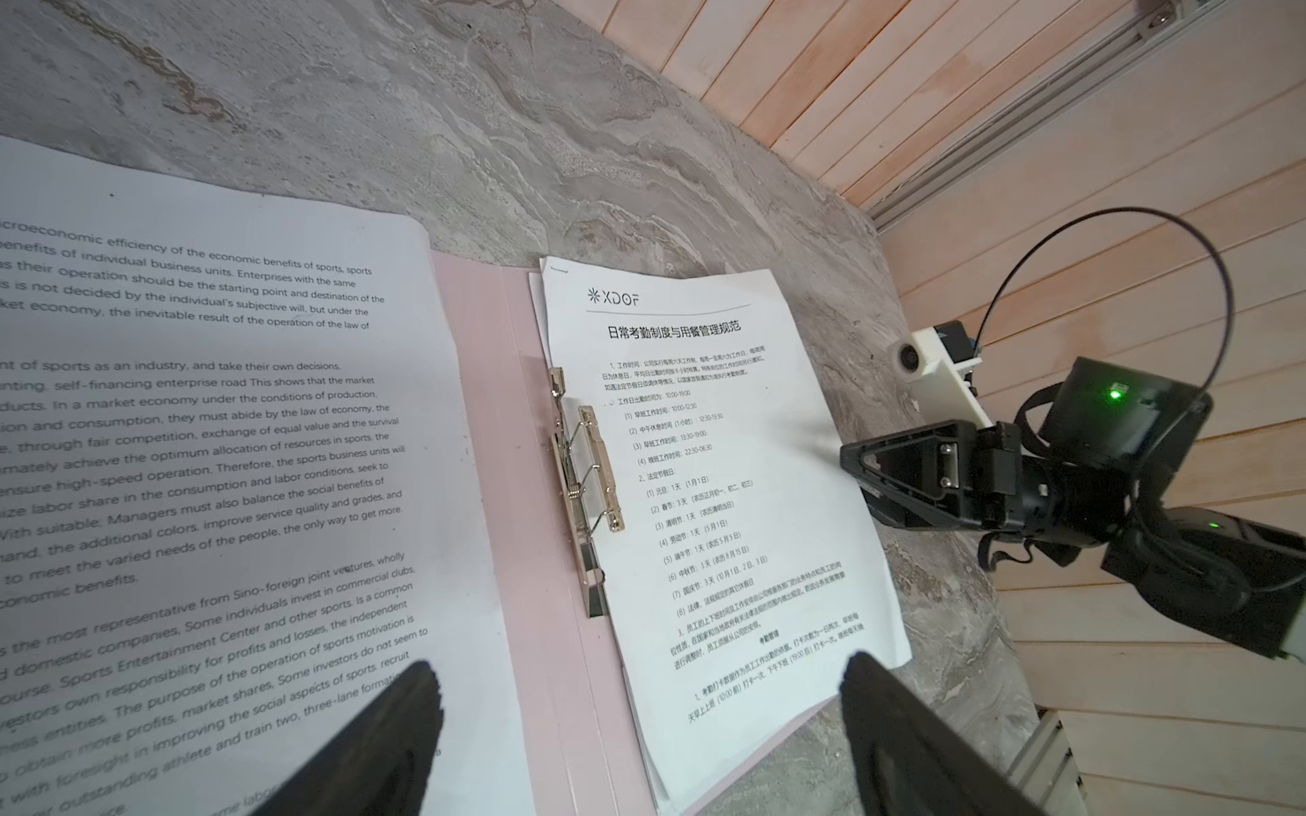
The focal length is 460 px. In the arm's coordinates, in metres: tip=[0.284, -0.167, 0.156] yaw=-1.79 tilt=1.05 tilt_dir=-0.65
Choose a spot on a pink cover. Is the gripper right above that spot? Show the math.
Pink cover: at (578, 723)
Going straight down, the gripper lands at: (443, 671)
Offset right in the image ~ 0.069 m
Offset up in the image ~ -0.024 m
Image right, in the arm's axes = (cos(yaw), sin(yaw)) = (cos(-1.79), sin(-1.79)) = (-0.217, -0.976)
Image up, in the arm's axes = (-sin(yaw), cos(yaw)) = (0.976, -0.217)
Move = offset right * image right + offset up * image up = 0.069 * (-0.217, -0.976) + (-0.024) * (0.976, -0.217) = (-0.038, -0.062) m
New position = tip + move = (0.284, -0.167) + (-0.038, -0.062) = (0.246, -0.229) m
Length of the move = sqrt((-0.038)**2 + (-0.062)**2) = 0.073 m
Lined up (within 0.02 m)? 0.073 >= 0.02, so no
